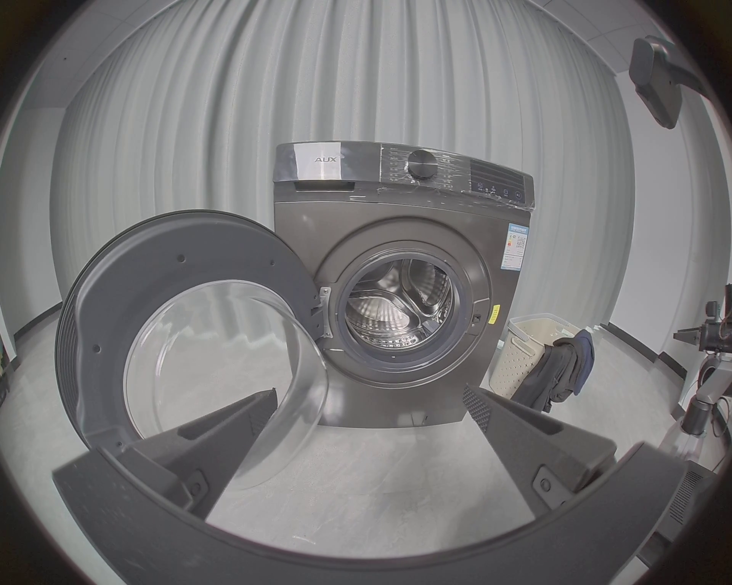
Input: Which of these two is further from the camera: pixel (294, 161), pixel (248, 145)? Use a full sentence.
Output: In terms of distance to the camera, between pixel (294, 161) and pixel (248, 145) the larger belongs to pixel (248, 145).
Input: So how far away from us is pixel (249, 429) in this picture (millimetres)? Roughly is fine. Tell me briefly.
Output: The range from the camera to pixel (249, 429) is 70 mm.
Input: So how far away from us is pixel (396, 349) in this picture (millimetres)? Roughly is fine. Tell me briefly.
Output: The depth of pixel (396, 349) is 585 mm.
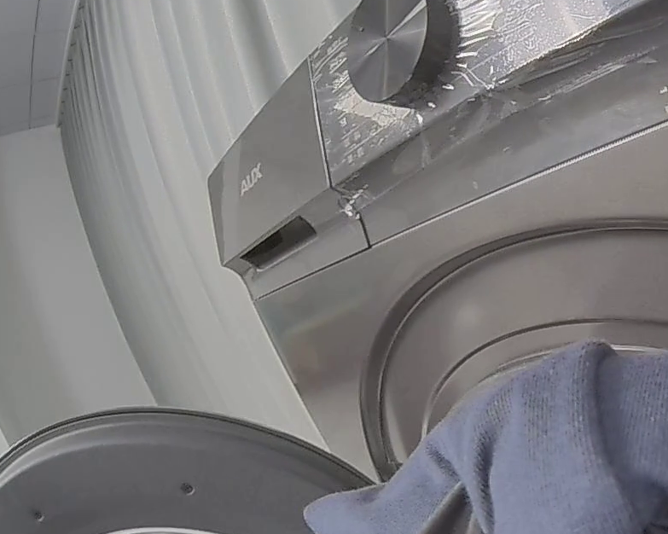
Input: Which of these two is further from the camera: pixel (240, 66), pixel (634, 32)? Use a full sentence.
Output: In terms of distance to the camera, between pixel (240, 66) and pixel (634, 32) the larger belongs to pixel (240, 66).
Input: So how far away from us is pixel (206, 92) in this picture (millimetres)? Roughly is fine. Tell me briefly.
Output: The range from the camera to pixel (206, 92) is 1441 mm.
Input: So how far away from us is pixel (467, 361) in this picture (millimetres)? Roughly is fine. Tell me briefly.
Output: The depth of pixel (467, 361) is 253 mm.
